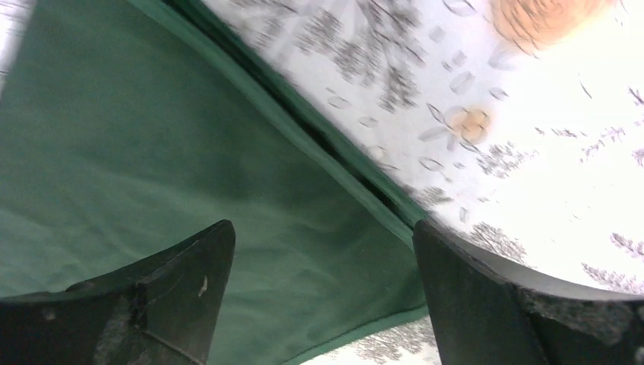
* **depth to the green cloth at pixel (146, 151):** 0.168 metres
